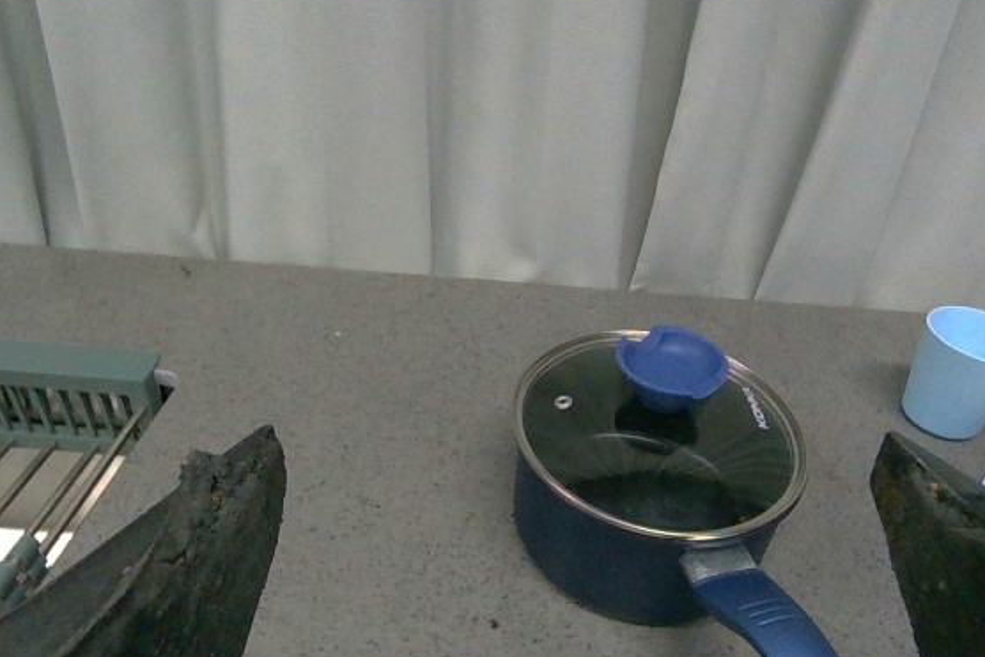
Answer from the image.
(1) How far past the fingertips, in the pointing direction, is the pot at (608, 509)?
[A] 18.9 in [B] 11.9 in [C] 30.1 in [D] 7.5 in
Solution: [D]
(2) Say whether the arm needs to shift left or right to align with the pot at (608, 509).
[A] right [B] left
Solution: [A]
